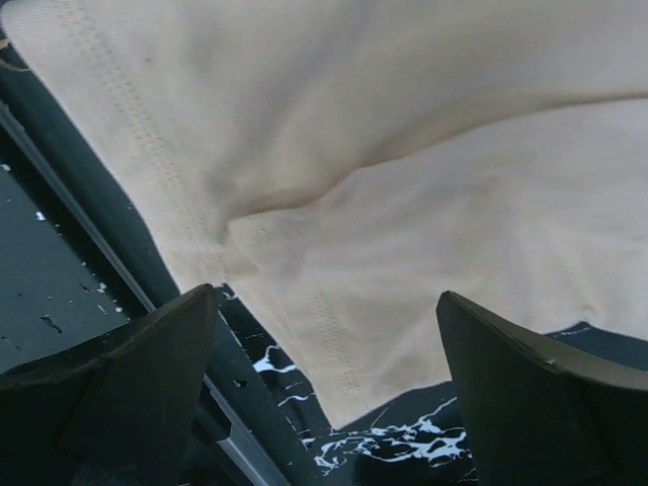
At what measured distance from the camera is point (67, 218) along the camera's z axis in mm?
171

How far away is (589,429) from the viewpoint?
6.3cm

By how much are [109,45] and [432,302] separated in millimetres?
175

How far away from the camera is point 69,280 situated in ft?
0.604

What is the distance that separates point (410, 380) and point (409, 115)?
133 millimetres

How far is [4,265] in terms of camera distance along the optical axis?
0.177m

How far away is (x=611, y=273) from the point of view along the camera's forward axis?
0.647 ft

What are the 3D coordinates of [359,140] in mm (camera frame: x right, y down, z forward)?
(13, -42, 157)

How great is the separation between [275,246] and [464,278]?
3.78 inches

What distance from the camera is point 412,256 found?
0.623 ft

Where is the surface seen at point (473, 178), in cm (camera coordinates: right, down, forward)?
(6.2, -2.9, 16.9)

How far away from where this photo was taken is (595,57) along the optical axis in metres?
0.144

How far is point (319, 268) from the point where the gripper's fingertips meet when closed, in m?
0.041

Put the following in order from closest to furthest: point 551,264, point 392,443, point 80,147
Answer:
1. point 80,147
2. point 551,264
3. point 392,443

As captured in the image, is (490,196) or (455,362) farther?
(490,196)

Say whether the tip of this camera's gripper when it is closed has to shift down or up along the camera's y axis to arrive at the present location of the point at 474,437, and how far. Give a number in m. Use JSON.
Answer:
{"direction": "down", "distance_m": 0.035}

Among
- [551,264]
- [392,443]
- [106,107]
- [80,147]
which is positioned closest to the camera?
[106,107]

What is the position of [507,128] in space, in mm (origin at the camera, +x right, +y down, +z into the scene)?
(72, -48, 157)

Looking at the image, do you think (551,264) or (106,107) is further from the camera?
(551,264)

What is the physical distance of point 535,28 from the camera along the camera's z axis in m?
0.138

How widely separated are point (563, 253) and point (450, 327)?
3.71 inches

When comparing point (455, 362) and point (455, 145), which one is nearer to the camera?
point (455, 362)

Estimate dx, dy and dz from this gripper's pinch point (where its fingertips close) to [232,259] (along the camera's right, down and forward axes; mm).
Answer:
(-41, -14, 27)

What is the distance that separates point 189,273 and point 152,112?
0.232 ft

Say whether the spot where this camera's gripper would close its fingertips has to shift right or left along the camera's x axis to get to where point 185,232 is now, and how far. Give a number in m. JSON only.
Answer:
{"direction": "left", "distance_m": 0.057}

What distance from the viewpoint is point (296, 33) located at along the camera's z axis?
0.433 feet

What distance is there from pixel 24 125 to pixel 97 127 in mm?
47
